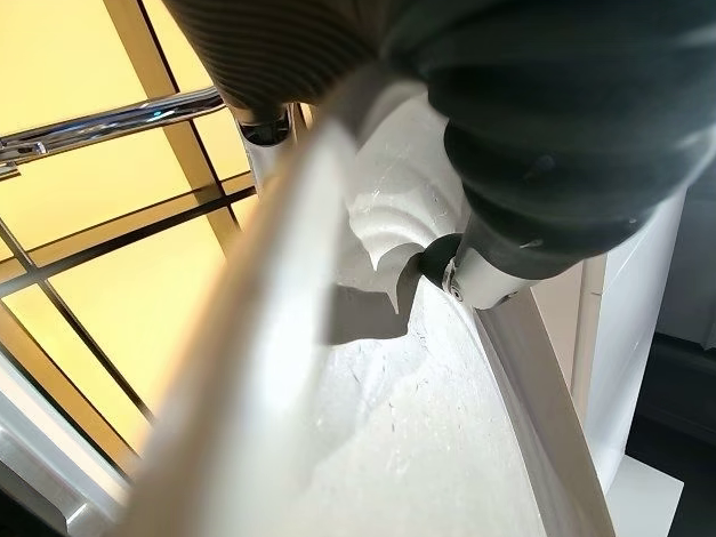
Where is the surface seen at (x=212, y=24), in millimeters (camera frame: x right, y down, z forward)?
(-27, -46, 71)

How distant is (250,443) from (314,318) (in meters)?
0.04

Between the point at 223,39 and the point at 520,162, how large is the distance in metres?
0.06

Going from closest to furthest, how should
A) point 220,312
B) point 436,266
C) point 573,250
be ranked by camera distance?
point 573,250
point 220,312
point 436,266

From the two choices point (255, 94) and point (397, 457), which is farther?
point (397, 457)

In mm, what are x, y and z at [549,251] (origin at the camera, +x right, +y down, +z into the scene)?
(38, -3, 71)

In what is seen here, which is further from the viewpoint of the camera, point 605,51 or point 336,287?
point 336,287

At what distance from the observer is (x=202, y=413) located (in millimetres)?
83

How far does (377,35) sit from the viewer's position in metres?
0.06

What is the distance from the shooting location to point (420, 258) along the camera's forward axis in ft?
0.46

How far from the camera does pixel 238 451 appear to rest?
8.7 cm

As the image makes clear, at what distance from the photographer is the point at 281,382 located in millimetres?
103

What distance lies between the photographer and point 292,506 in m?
0.12

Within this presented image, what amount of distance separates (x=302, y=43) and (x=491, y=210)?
0.05 m

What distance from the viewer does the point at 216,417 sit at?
3.31 inches

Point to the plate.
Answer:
[447, 451]

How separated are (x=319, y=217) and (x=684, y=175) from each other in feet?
0.27

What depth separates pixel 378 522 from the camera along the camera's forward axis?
0.14m
